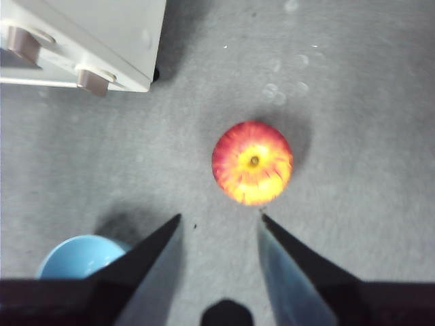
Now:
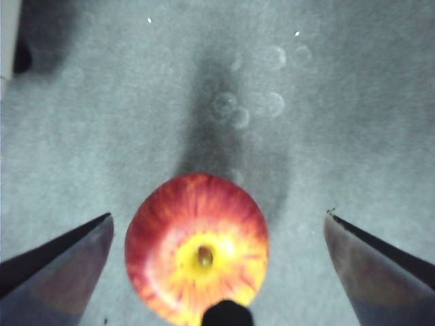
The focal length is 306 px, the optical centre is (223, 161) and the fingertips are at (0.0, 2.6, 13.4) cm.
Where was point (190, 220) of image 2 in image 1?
[246, 138]
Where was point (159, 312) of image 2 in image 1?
[229, 187]
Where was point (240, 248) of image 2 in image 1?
[273, 154]
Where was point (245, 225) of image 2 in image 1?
[276, 142]
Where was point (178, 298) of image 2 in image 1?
[239, 179]
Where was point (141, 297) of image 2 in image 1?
[219, 182]
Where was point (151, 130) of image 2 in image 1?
[225, 109]
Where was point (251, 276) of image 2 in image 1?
[280, 170]
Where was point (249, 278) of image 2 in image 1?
[278, 171]
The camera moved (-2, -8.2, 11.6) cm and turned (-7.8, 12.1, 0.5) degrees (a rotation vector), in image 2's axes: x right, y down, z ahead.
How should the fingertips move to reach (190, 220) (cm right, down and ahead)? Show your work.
Match in image 1: (246, 138)
Lens distortion: small
Without the rotation = (246, 138) rotated by (7.8, -12.1, -0.5) degrees = (180, 95)
Parallax in y = 95 - 220 = -125 px
Pixels from centre = 95 - 161 = -66 px
Depth = (focal length * move down - pixels from centre * move ahead) / parallax = (306 * (-8.2) - (-66) * 11.6) / (-125) = (-2509.2 - (-765.6)) / (-125) = -1743.6 / (-125) = 13.9 cm
Right of the camera = (x - centre x) * depth / focal length = (190 - 223) * 13.9 / 306 = -1.5 cm
Down from the camera = (y - centre y) * depth / focal length = (220 - 161) * 13.9 / 306 = 2.7 cm
Offset = (right, down, depth) - fingertips = (-1.5, 2.7, 13.9) - (0.0, 2.6, 13.4) = (-1.5, 0.1, 0.5) cm
If I closed now, would that point be between the fingertips? yes
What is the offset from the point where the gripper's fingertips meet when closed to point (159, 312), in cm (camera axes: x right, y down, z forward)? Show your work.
Match in image 1: (229, 187)
Lens distortion: small
Without the rotation = (229, 187) rotated by (7.8, -12.1, -0.5) degrees = (164, 145)
Parallax in y = 145 - 312 = -167 px
Pixels from centre = 145 - 161 = -16 px
Depth = (focal length * move down - pixels from centre * move ahead) / parallax = (306 * (-8.2) - (-16) * 11.6) / (-167) = (-2509.2 - (-185.6)) / (-167) = -2323.6 / (-167) = 13.9 cm
Right of the camera = (x - centre x) * depth / focal length = (159 - 223) * 13.9 / 306 = -2.9 cm
Down from the camera = (y - centre y) * depth / focal length = (312 - 161) * 13.9 / 306 = 6.9 cm
Offset = (right, down, depth) - fingertips = (-2.9, 6.9, 13.9) - (0.0, 2.6, 13.4) = (-2.9, 4.3, 0.5) cm
If I closed now, would that point be between the fingertips? no
